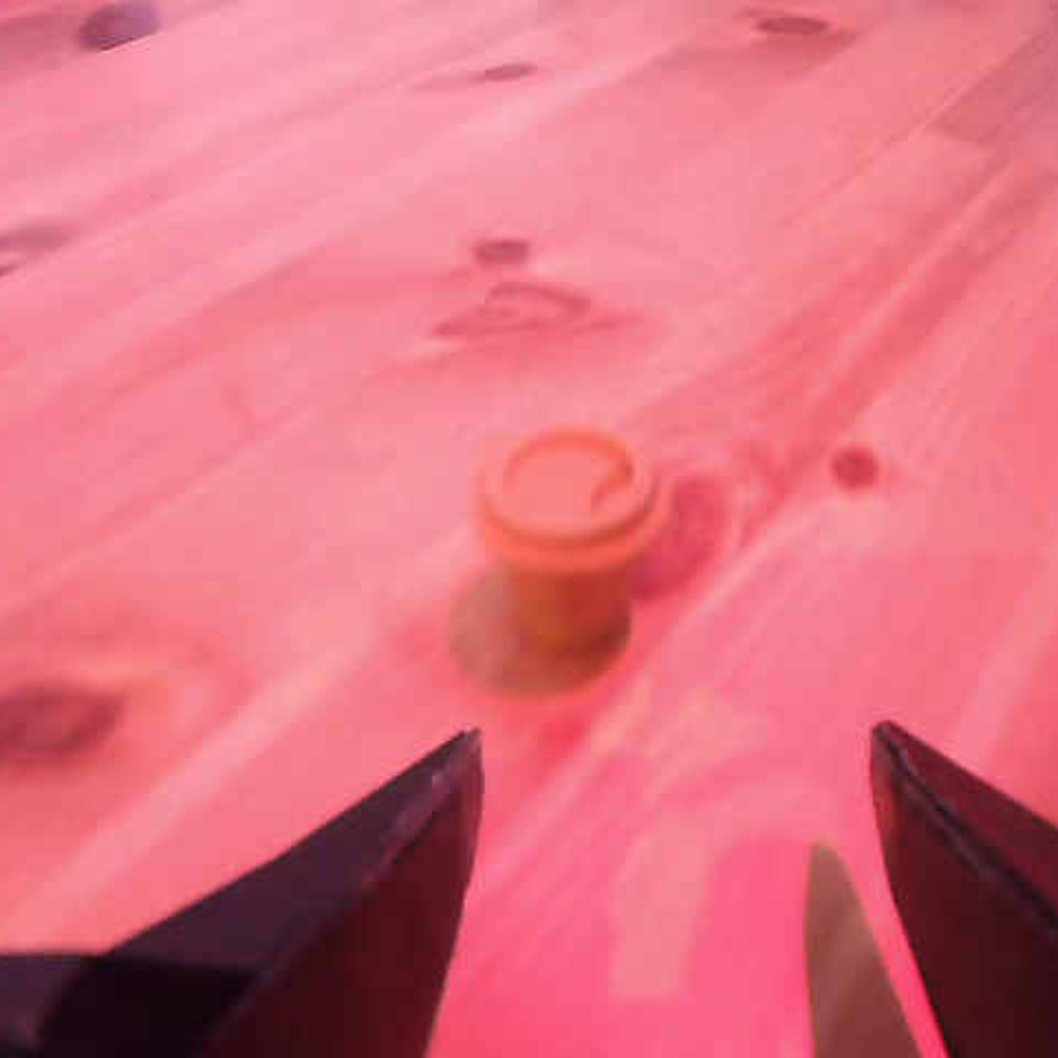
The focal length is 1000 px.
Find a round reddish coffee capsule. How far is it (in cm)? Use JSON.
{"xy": [569, 497], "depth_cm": 14.8}
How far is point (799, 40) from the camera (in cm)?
35.0
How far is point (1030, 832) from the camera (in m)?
0.098
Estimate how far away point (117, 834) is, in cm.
14.3
